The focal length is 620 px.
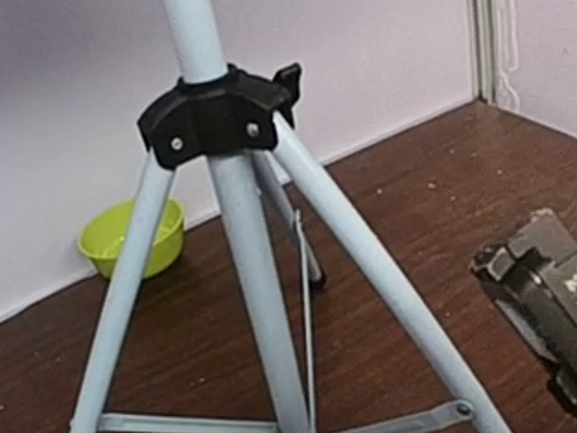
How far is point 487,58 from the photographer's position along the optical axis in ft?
2.868

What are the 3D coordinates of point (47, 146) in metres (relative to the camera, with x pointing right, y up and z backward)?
(-0.244, 0.077, -0.602)

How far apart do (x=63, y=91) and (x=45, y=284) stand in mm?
214

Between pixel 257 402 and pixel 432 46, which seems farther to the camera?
pixel 432 46

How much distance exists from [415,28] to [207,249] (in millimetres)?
418

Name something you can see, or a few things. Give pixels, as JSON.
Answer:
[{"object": "small green bowl", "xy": [107, 242]}]

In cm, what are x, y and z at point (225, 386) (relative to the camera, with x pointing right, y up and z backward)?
(-4.9, -13.4, -47.9)

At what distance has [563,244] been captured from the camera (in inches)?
5.67

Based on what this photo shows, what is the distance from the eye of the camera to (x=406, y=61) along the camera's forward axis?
0.816m

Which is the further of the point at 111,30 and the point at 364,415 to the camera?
the point at 111,30

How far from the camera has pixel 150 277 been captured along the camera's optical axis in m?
0.624

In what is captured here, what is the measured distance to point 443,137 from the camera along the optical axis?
2.562ft

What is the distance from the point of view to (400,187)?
693 millimetres

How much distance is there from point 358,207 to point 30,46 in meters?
0.376

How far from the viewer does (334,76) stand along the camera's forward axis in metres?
0.763

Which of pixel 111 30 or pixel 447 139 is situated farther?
pixel 447 139

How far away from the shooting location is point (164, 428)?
32.6 centimetres

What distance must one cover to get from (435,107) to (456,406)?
0.677 m
